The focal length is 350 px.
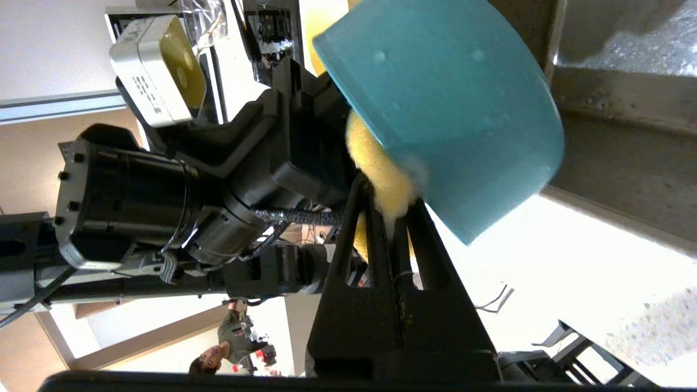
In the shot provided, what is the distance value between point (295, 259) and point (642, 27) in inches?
20.11

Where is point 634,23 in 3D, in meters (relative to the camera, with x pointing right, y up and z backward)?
(0.299, 0.184, -0.363)

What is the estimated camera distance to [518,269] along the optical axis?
0.326 meters

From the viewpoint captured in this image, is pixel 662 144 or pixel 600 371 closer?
pixel 662 144

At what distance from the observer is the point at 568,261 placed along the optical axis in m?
0.281

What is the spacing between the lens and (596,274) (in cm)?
26.3

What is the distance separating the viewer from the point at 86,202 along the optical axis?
0.566 feet

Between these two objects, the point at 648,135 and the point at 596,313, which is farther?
the point at 648,135

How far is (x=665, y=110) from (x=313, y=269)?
1.581 ft

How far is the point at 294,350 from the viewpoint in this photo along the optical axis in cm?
164.8

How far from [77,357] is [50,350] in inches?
18.70

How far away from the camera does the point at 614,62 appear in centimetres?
38.5

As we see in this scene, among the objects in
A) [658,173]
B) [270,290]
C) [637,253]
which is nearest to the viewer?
[637,253]

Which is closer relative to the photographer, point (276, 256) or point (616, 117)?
point (616, 117)

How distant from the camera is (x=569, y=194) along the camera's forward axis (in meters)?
0.270

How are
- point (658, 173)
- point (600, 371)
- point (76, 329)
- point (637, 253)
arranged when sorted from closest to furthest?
point (637, 253) → point (658, 173) → point (600, 371) → point (76, 329)

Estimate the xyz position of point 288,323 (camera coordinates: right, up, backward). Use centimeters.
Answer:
(-27.7, -56.8, -160.7)

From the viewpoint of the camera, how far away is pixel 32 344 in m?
3.422

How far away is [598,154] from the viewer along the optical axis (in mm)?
348

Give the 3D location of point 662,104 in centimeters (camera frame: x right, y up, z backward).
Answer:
(32.1, 9.7, -35.5)

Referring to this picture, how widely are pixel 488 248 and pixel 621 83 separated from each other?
240 millimetres

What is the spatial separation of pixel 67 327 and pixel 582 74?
5.177 metres

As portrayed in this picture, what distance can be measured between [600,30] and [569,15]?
0.141ft
